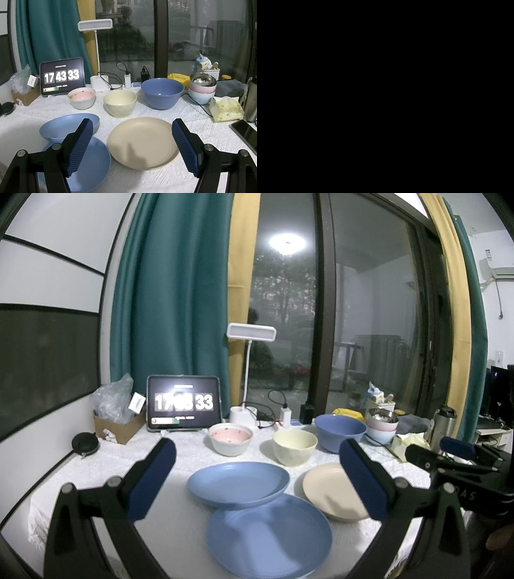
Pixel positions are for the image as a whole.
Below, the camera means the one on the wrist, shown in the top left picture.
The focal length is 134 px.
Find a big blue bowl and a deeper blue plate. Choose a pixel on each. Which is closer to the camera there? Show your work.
Big blue bowl: pixel (162, 91), depth ≈ 56.2 cm
Deeper blue plate: pixel (64, 126), depth ≈ 40.0 cm
Compare the depths: 40.0 < 56.2
Closer to the camera: deeper blue plate
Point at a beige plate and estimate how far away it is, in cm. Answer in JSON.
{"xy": [144, 144], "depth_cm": 33.9}
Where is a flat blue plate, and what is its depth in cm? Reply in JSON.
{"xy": [90, 163], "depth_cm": 27.2}
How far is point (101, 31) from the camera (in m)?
0.740
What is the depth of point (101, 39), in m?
0.758
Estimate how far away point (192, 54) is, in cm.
78.8
